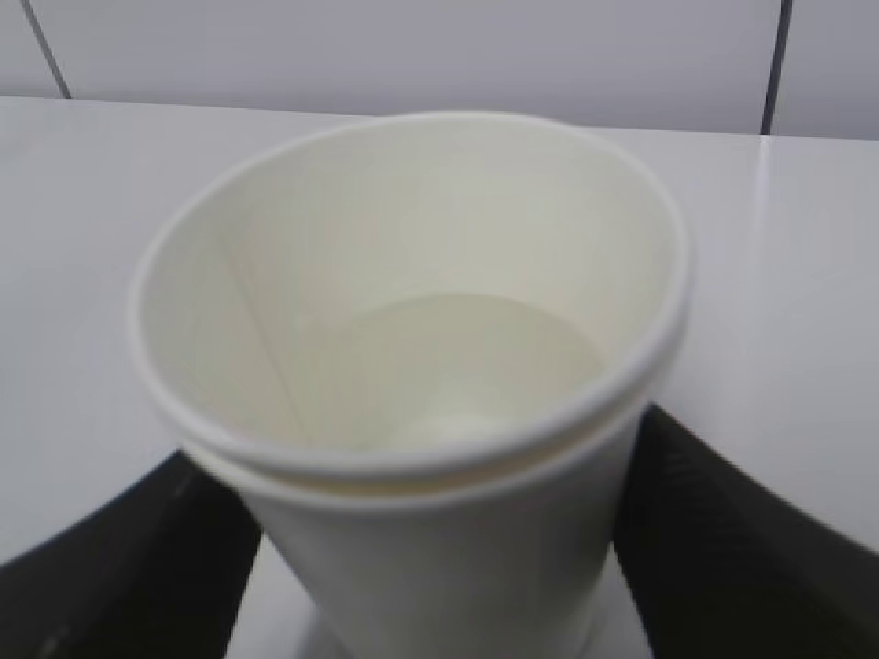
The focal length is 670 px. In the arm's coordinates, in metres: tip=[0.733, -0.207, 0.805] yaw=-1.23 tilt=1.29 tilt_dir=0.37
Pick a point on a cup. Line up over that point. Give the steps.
Cup: pixel (414, 345)
Spot straight below the gripper: (453, 561)
Gap right in the picture ≈ -0.003 m
Gap up in the picture ≈ 0.021 m
Picture right, in the arm's axes = (cos(yaw), sin(yaw)) = (cos(-1.23), sin(-1.23)) = (0.334, -0.942)
Picture up, in the arm's axes = (-sin(yaw), cos(yaw)) = (0.942, 0.334)
Move = gap right × picture right + gap up × picture up = -0.003 × (0.334, -0.942) + 0.021 × (0.942, 0.334) = (0.019, 0.010) m
New position = tip + move = (0.733, -0.207) + (0.019, 0.010) = (0.752, -0.197) m
Distance to move = √(0.019² + 0.010²) = 0.021 m
Lined up to begin with (within 0.02 m)? 0.021 ≥ 0.02, so no
